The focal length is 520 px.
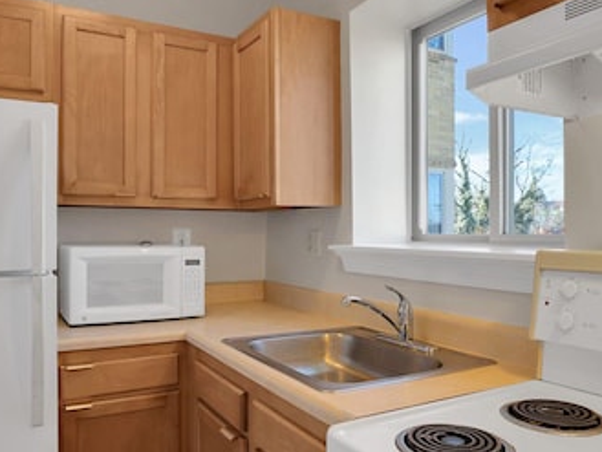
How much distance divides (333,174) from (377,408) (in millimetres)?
1299

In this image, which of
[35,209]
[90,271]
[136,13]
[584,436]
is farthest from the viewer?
[136,13]

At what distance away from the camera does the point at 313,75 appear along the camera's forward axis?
217 centimetres

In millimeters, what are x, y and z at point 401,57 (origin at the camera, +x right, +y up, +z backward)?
(429, 717, -2245)

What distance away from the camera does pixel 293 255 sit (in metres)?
2.55

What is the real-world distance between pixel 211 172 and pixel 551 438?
186 centimetres

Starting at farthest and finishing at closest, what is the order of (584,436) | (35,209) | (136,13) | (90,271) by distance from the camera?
(136,13) → (90,271) → (35,209) → (584,436)

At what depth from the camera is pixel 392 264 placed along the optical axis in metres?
1.85

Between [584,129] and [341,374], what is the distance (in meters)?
1.08

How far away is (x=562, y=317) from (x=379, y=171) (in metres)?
1.15

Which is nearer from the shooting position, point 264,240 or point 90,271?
point 90,271

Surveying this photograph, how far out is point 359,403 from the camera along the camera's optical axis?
1.08m

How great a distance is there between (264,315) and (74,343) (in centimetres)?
83

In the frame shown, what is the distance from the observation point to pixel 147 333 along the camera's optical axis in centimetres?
188

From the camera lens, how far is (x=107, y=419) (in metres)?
1.78

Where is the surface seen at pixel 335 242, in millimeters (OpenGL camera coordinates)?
(149, -74, -2231)

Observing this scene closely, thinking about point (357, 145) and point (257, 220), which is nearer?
point (357, 145)

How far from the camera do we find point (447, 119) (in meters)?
2.13

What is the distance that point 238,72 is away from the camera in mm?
2428

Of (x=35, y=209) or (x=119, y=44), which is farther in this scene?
(x=119, y=44)

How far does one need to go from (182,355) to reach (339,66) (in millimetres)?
1346

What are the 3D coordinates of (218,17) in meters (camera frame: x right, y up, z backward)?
(-0.44, 1.10, -2.78)

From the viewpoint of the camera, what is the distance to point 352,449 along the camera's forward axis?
33.6 inches
